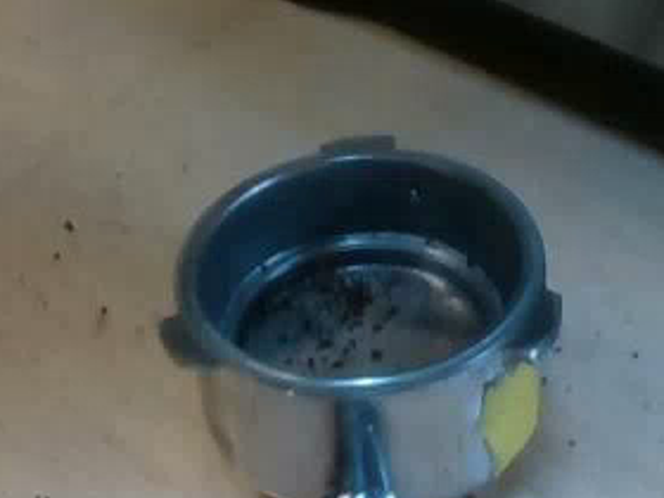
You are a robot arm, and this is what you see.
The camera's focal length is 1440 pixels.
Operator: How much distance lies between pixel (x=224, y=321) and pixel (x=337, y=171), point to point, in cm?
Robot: 3.4 centimetres.
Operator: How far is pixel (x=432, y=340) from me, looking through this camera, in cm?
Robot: 25.1 centimetres.
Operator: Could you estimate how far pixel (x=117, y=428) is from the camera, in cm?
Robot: 26.1 centimetres.
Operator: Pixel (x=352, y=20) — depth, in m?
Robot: 0.347 metres.
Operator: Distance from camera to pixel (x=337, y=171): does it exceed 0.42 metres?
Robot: Nope.
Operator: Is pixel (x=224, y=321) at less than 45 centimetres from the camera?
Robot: Yep.
